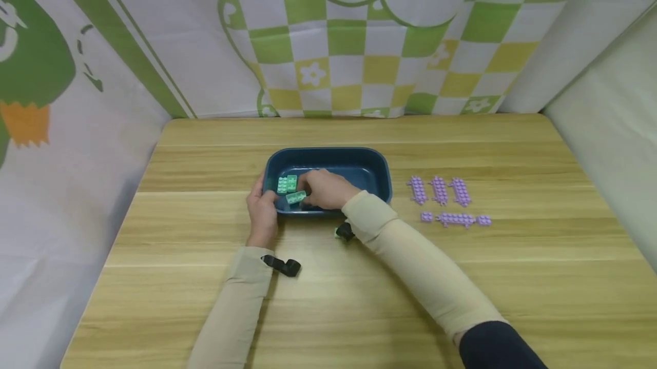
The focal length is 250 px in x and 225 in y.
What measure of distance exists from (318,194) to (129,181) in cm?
43.6

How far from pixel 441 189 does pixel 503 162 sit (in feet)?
0.63

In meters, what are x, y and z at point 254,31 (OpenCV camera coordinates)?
(-0.126, -0.306, 0.447)

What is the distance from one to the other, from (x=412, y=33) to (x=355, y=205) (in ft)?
1.20

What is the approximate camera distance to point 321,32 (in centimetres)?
47.2

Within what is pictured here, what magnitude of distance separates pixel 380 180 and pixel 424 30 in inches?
12.28

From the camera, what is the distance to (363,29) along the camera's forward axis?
458 mm

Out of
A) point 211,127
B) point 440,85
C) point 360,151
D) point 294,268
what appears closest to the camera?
point 294,268

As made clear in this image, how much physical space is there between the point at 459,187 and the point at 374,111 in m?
0.28

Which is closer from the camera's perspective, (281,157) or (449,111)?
(281,157)

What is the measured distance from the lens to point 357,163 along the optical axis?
1.726ft

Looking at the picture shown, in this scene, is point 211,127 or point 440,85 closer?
point 440,85

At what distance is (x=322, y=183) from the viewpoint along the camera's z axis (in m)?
0.42

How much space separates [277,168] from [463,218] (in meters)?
0.39

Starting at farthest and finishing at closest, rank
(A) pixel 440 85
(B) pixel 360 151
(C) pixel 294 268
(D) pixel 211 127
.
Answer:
(D) pixel 211 127 > (A) pixel 440 85 > (B) pixel 360 151 > (C) pixel 294 268

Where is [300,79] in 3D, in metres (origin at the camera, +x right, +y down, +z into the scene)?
(-0.053, -0.252, 0.538)

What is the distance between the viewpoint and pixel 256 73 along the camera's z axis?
534 millimetres

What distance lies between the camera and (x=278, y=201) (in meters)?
0.51

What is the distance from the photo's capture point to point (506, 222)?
495 mm

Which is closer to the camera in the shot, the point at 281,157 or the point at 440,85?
the point at 281,157

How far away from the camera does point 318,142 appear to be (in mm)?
609

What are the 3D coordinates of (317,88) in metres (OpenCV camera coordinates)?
(-0.017, -0.239, 0.559)

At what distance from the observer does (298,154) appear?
51.6cm
